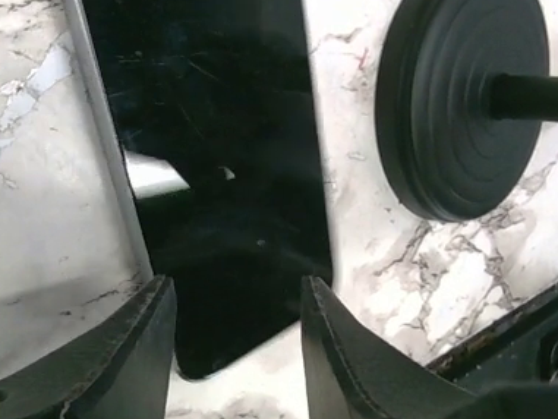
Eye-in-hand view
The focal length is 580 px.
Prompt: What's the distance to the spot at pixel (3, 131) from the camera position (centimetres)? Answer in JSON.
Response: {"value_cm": 13.6}

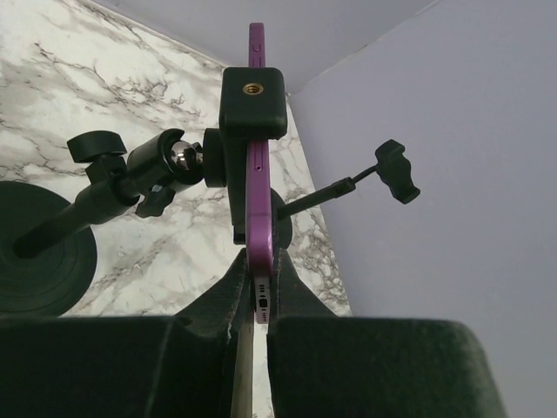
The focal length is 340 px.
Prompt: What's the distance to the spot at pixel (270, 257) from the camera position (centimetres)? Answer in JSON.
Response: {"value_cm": 10.7}

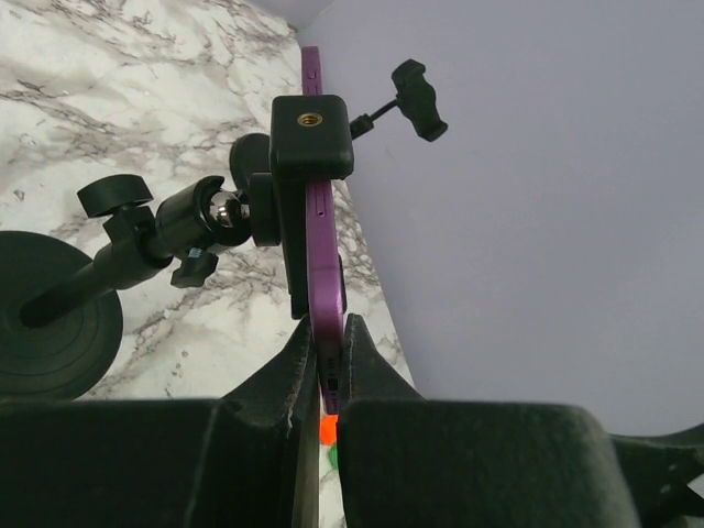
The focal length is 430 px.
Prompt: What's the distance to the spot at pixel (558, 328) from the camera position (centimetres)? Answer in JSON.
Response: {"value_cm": 59.1}

